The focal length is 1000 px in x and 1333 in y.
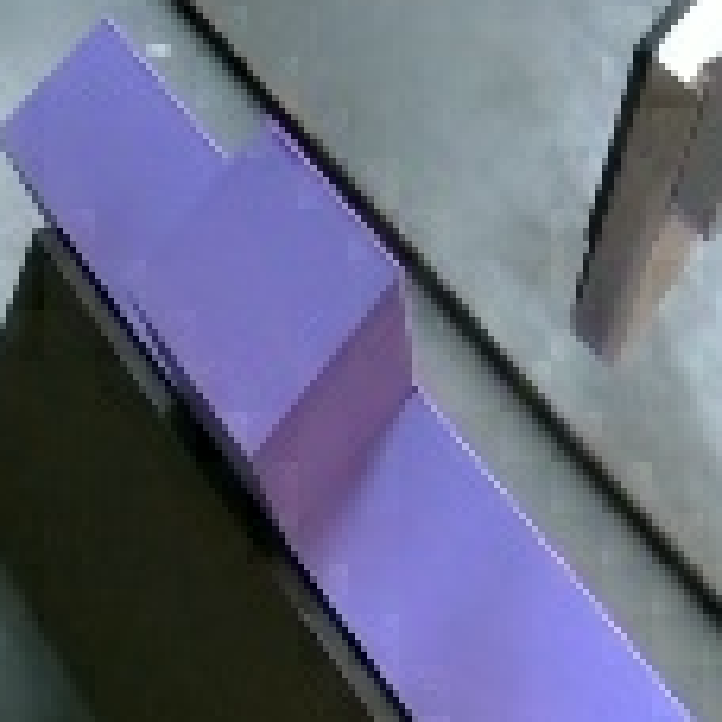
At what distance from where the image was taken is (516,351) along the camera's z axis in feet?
1.29

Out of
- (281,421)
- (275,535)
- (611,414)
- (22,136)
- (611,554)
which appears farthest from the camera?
(611,414)

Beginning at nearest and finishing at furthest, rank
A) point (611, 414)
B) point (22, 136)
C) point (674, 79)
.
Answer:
point (674, 79)
point (22, 136)
point (611, 414)

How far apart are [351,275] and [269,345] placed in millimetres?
14

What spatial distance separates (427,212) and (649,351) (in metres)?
0.10

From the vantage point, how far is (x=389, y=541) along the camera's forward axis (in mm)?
166

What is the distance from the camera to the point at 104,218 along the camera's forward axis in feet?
0.63

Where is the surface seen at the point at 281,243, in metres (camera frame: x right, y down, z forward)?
(-0.012, -0.013, 0.146)

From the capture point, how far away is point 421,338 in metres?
0.38

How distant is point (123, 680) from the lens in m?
0.19

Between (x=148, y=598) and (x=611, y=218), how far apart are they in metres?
0.10

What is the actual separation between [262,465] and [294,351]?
0.01 metres

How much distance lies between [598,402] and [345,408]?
0.25 m

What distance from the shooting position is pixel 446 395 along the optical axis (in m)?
0.36

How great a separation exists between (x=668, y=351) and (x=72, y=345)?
268mm

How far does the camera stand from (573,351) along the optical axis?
0.39 metres

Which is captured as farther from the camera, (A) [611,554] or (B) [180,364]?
(A) [611,554]

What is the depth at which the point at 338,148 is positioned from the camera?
1.411 ft

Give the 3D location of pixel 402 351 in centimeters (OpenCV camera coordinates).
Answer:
(0.7, -0.1, 16.0)

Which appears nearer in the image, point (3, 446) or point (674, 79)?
point (674, 79)

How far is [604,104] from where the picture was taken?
1.409 ft

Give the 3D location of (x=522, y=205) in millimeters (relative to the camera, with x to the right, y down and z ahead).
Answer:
(67, -49, 416)
